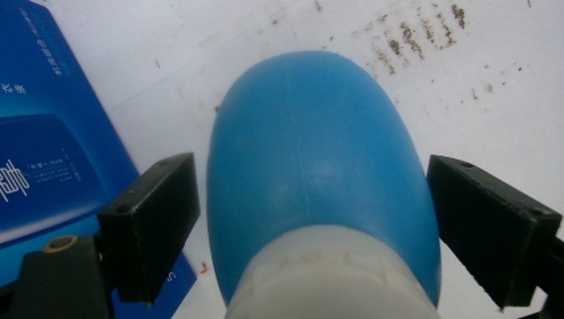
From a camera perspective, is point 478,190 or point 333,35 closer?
point 478,190

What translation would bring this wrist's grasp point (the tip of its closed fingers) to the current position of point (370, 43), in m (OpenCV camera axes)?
(0.052, -0.089, 0.088)

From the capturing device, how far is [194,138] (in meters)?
0.23

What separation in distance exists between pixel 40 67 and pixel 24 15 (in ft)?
0.13

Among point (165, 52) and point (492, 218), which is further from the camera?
point (165, 52)

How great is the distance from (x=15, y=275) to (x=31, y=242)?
19 mm

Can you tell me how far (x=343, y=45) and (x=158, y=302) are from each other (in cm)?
22.1

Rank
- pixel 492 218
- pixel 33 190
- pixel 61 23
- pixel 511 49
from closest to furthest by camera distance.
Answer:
pixel 492 218
pixel 33 190
pixel 511 49
pixel 61 23

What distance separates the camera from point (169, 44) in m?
0.21

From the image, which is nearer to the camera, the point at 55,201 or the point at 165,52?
the point at 55,201

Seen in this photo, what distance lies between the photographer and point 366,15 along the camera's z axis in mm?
199

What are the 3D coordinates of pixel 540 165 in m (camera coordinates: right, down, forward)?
(0.188, 0.004, 0.208)

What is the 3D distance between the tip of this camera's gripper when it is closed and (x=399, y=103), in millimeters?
130

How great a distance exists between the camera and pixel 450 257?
228 mm

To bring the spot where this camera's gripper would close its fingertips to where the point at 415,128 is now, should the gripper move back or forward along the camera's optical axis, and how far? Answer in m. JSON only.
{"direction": "forward", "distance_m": 0.097}

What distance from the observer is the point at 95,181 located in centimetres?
18.8

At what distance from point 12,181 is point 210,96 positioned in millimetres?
125

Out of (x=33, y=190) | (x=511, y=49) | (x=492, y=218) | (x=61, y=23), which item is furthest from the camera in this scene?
(x=61, y=23)

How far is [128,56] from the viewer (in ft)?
0.72

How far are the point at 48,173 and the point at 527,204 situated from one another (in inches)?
8.29

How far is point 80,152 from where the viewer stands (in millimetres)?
187

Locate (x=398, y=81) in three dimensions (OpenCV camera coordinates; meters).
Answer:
(0.083, -0.056, 0.205)

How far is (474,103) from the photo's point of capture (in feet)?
0.67

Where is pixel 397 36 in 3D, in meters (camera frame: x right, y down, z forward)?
(0.080, -0.086, 0.199)

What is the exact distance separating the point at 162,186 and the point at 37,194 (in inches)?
4.58

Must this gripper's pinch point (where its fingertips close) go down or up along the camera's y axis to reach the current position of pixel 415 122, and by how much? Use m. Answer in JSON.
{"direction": "up", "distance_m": 0.034}

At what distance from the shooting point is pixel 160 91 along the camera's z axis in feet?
0.73
